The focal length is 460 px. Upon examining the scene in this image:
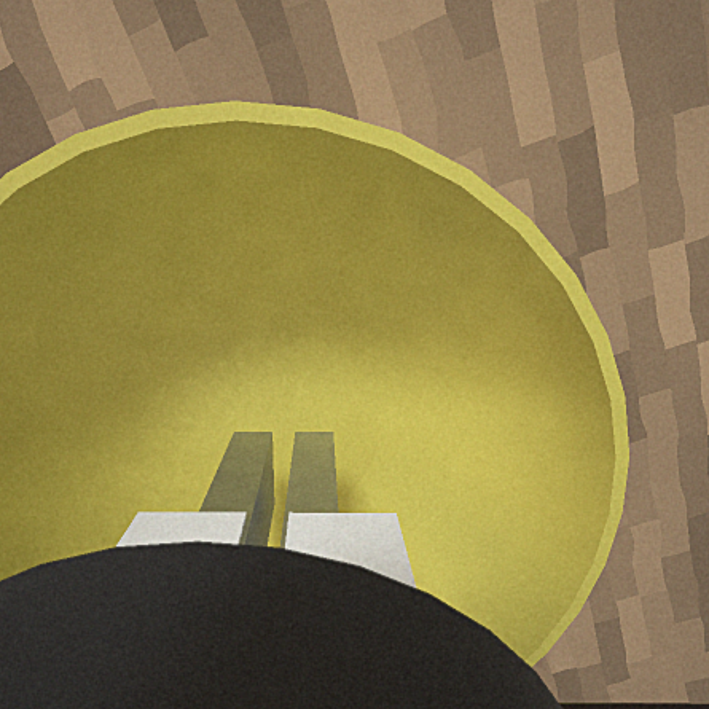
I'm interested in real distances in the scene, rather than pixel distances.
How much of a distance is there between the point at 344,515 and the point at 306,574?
0.052 m

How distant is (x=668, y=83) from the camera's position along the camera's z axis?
5.32 inches

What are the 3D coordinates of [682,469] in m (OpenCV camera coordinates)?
(0.113, 0.041, 0.167)

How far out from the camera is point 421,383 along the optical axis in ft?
0.471

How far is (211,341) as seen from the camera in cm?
13.8

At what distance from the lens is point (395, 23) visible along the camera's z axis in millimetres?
125

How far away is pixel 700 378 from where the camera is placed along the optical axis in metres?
0.158

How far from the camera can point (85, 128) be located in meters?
0.125

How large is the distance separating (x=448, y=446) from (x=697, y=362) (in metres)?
0.086

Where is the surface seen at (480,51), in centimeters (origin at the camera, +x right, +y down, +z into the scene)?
(3.2, -7.9, 12.9)

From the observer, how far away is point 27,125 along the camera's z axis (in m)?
0.123

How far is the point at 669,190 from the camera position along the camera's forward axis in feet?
0.467

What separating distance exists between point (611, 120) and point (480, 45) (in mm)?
42

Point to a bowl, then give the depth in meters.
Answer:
(255, 319), 0.137 meters
